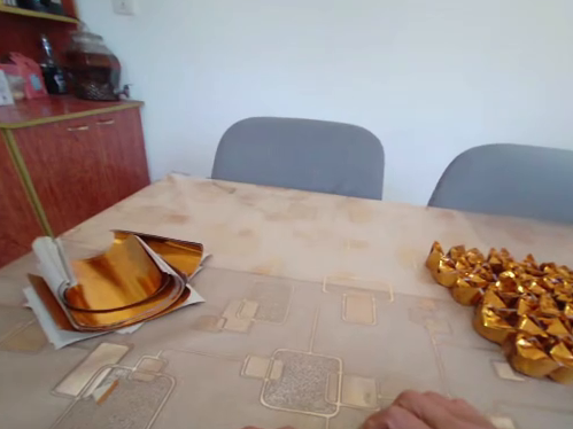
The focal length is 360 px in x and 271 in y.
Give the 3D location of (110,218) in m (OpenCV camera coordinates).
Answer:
(-0.278, 0.010, 0.579)

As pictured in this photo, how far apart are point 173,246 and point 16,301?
182 mm

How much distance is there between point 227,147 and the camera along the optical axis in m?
0.901

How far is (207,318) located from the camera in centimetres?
36.0

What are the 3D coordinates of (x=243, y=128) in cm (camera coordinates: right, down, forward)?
(-10.0, -25.6, 89.3)

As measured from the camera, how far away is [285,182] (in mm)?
909

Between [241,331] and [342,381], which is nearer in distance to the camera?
[342,381]

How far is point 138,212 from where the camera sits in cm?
61.1

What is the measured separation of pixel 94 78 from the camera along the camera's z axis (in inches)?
62.30

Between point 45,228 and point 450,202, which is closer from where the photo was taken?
point 450,202

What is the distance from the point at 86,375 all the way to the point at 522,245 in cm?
69.7

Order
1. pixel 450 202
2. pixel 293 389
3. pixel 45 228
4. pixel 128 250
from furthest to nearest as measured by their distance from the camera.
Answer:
pixel 45 228 → pixel 450 202 → pixel 128 250 → pixel 293 389

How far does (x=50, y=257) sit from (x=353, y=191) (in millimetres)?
699

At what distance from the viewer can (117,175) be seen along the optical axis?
1.677 meters

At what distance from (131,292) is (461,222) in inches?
24.93

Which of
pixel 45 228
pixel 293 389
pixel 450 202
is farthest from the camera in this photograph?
pixel 45 228

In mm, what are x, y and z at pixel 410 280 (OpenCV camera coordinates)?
(168, 121, 478)

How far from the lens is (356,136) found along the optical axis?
904 millimetres

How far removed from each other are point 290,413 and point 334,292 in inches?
7.98

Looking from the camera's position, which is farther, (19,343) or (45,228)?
(45,228)

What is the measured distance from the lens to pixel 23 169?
115.0 cm

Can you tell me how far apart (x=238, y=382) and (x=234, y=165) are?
2.327ft

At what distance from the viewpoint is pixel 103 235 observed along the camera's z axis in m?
0.525
